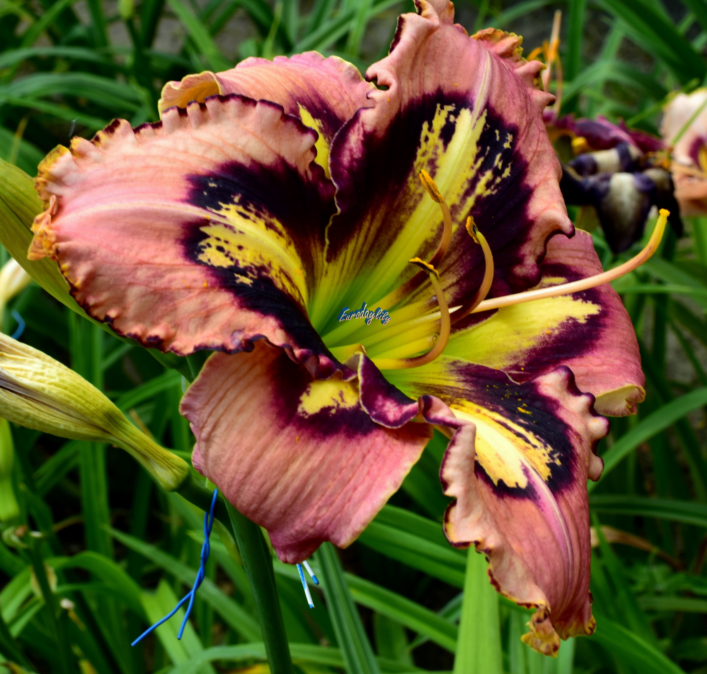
[request] Confirm or deny: the pink ruffled petal at (x=194, y=227) is wider than 10 cm.
[reply] no
[request] what length is the blue plant tie wire at (x=196, y=581)
[reply] around 4.8 cm
[request] i need the depth for the pink ruffled petal at (x=194, y=227)
[reply] around 23.9 cm
